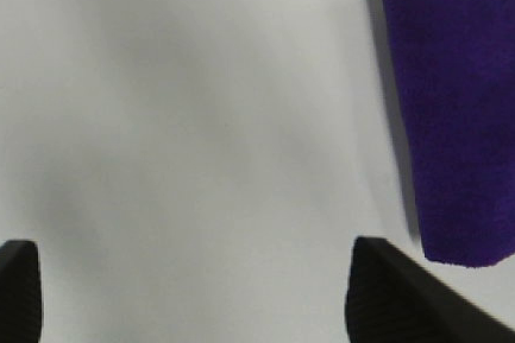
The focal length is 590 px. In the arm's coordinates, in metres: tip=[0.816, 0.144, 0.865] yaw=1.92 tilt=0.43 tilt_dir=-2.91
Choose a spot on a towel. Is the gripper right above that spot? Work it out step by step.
Towel: pixel (481, 106)
Spot straight below the gripper: (169, 218)
Gap right in the image ≈ 0.138 m
Gap up in the image ≈ 0.053 m
Image right, in the arm's axes = (cos(yaw), sin(yaw)) = (cos(1.92), sin(1.92)) = (-0.342, 0.940)
Image up, in the arm's axes = (-sin(yaw), cos(yaw)) = (-0.940, -0.342)
Move = gap right · image right + gap up · image up = 0.138 · (-0.342, 0.940) + 0.053 · (-0.940, -0.342) = (-0.097, 0.112) m
Goal = tip + move = (0.816, 0.144) + (-0.097, 0.112) = (0.719, 0.256) m
Distance to move = √((-0.097)² + 0.112²) = 0.148 m
Lined up (within 0.02 m)? 0.148 ≥ 0.02, so no
